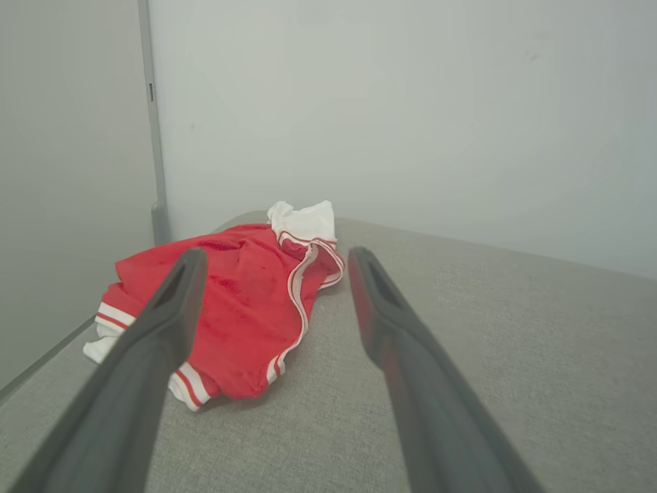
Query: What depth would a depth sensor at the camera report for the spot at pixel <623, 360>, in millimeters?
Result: Approximately 324 mm.
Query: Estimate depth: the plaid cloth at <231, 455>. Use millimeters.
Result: This photo doesn't show any plaid cloth.
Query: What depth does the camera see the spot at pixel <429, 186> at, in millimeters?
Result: Close to 685 mm.
